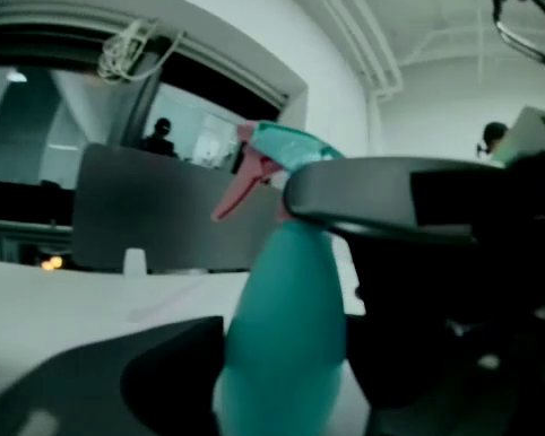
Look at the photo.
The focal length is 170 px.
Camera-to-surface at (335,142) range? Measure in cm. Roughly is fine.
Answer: About 107 centimetres
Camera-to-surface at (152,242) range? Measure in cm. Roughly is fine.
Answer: About 31 centimetres
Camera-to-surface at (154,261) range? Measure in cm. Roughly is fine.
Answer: About 31 centimetres
